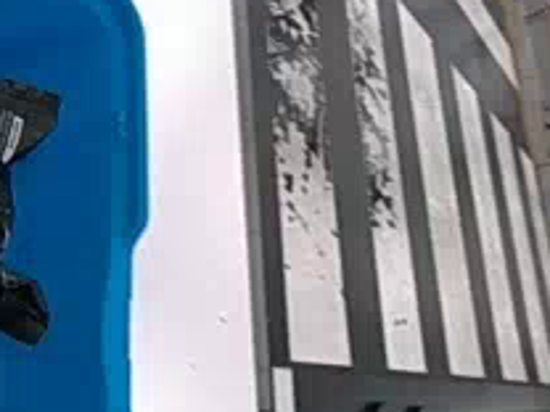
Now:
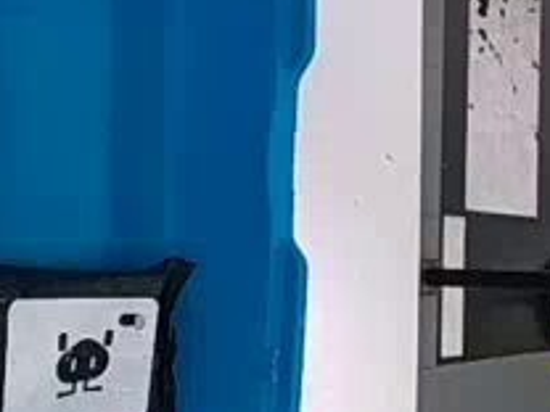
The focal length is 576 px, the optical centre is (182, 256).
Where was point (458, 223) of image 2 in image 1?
[285, 373]
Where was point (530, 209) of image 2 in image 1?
[344, 359]
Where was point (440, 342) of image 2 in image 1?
out of view
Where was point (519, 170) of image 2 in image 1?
[332, 323]
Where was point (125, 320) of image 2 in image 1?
out of view
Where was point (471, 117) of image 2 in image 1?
[288, 277]
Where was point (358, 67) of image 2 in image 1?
[189, 234]
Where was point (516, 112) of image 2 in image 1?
[324, 272]
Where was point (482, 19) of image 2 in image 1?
[289, 194]
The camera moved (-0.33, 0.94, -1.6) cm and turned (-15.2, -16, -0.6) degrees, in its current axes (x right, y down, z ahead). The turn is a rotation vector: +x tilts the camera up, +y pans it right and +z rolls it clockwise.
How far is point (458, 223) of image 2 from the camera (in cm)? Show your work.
Same point in image 1: (285, 373)
Lens distortion: small
Corrected for the turn = (285, 373) rotated by (15.2, 16, 0.6) degrees = (461, 223)
Disparity in x = 461 − 458 = 3 px, too small to triangulate
Depth ≈ 169.4 cm
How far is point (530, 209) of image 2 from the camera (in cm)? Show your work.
Same point in image 1: (344, 359)
Lens distortion: small
Corrected for the turn = (344, 359) rotated by (15.2, 16, 0.6) degrees = (534, 210)
Disparity in x = 534 − 530 = 4 px, too small to triangulate
Depth ≈ 190.2 cm
